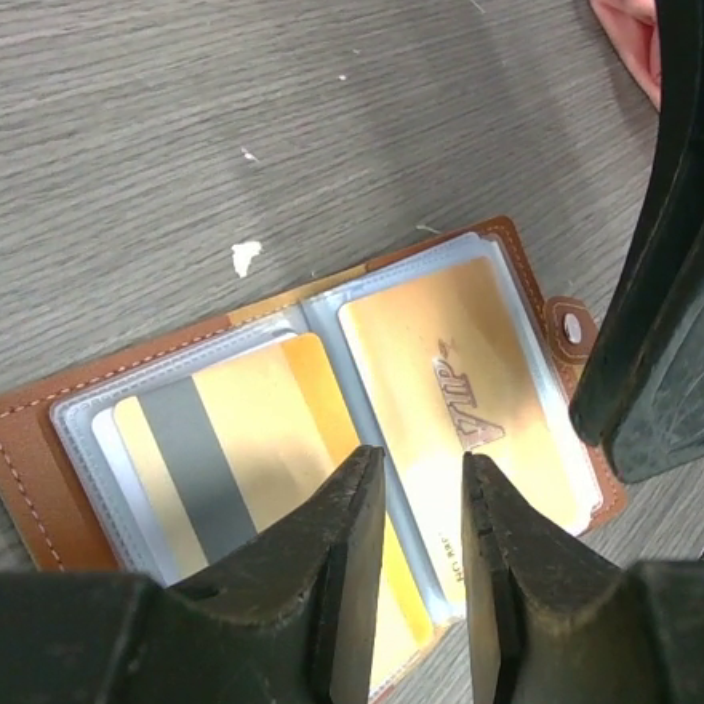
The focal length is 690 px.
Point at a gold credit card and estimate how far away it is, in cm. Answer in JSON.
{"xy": [429, 332], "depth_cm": 18.9}
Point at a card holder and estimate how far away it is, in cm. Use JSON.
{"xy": [151, 453], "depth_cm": 13.9}
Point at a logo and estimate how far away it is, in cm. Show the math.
Location: (476, 429)
Edge pixels: (440, 353), (485, 443)
Apparent span = sqrt((485 - 440)**2 + (443 - 353)**2) = 101 px
Actual span ~ 2.9 cm
Distance = focal length * actual span / apparent span = 690 * 2.9 / 101 = 19.8 cm
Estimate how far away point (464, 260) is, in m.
0.198
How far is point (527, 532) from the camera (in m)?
0.098
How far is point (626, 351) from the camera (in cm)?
17.3
